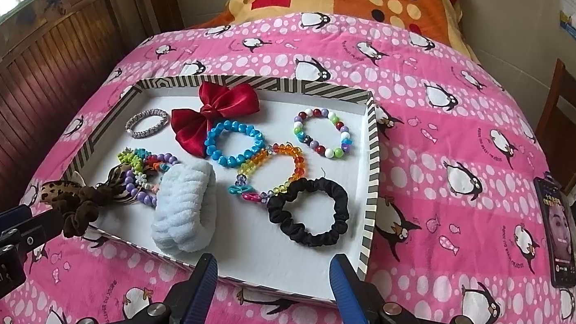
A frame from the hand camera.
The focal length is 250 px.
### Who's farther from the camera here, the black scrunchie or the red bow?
the red bow

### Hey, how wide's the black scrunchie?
6.5cm

